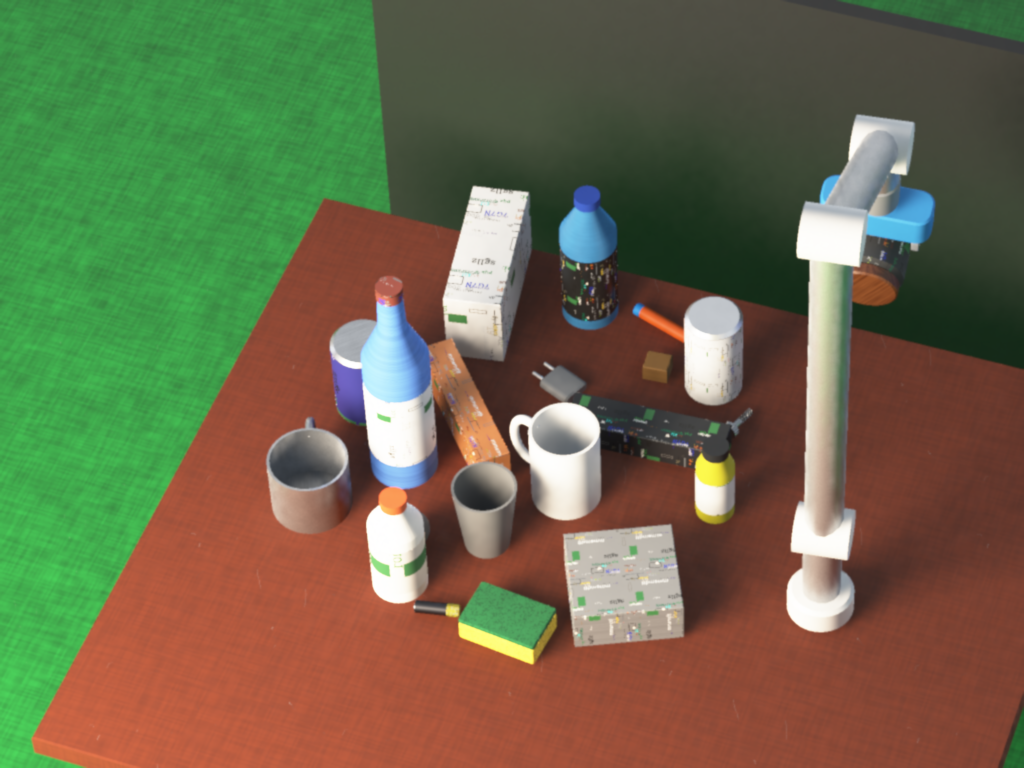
In camera coordinates, the bottle @ (398, 394) has a depth of 13.6 ft.
The camera's distance to the box @ (651, 430) comes out to 14.0 ft.
The distance from the camera to the sponge @ (507, 622) is 13.5 ft.
Measured in 3D, the distance from the bottle @ (398, 394) to the sponge @ (507, 622) is 0.9 ft.
The z-distance from the camera to point (402, 532) is 13.4 ft.
The distance of the mug @ (309, 480) from the box @ (651, 430) is about 1.3 ft.
The direct distance between point (402, 532) and point (818, 270) works out to 2.1 ft.
